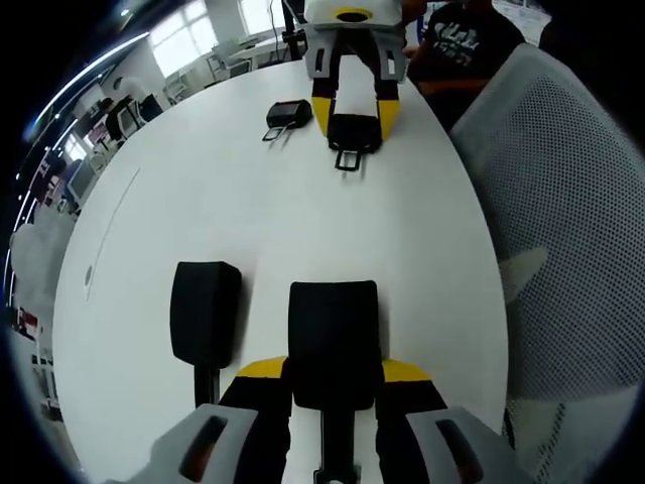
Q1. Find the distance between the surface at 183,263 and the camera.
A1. roughly 13.4 cm

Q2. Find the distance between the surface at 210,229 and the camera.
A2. roughly 18.1 cm

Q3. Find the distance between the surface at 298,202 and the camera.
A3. roughly 18.2 cm

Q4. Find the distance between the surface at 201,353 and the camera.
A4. roughly 11.4 cm

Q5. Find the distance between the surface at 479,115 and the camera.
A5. roughly 15.9 cm

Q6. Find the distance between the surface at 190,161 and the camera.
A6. roughly 23.8 cm

